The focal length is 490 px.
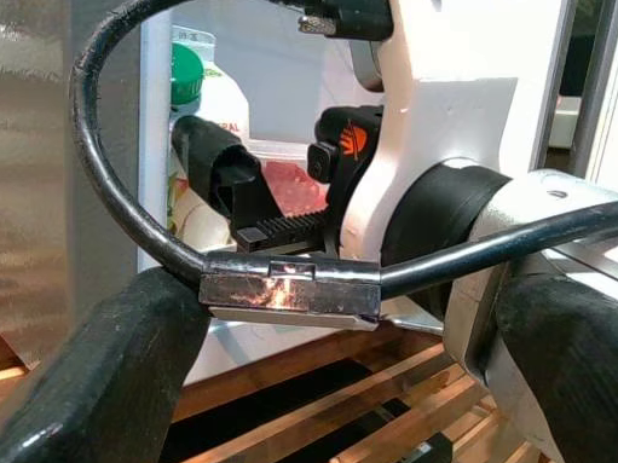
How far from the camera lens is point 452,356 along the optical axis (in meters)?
0.130

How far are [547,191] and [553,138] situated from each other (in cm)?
32.2

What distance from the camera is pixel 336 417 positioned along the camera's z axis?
0.692ft

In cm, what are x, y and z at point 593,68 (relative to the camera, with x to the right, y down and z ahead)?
(21.7, -12.5, 37.4)

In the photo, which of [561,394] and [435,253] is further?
[435,253]

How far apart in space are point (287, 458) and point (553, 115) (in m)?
0.342

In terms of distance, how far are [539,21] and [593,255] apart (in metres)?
0.359

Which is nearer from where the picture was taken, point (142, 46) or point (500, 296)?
point (500, 296)

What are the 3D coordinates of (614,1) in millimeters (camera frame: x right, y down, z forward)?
(225, -169, 361)

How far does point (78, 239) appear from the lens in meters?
0.150

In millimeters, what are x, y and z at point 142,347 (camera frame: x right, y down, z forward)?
(-23, 16, 69)

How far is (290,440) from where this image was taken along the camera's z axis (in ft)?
0.633

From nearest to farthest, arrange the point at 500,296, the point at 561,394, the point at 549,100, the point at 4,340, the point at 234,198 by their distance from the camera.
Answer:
the point at 561,394
the point at 500,296
the point at 234,198
the point at 4,340
the point at 549,100

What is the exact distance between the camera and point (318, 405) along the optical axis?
209 millimetres

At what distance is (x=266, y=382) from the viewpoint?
0.227 meters

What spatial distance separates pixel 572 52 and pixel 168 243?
40.0 centimetres

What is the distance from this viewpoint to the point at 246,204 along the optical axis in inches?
6.26

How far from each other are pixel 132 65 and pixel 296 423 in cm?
14.3

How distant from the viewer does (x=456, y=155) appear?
140 millimetres

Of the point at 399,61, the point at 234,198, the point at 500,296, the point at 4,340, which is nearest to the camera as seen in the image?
the point at 500,296

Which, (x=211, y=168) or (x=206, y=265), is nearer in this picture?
(x=206, y=265)

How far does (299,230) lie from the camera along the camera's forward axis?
0.159 metres

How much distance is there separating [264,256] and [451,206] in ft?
0.192
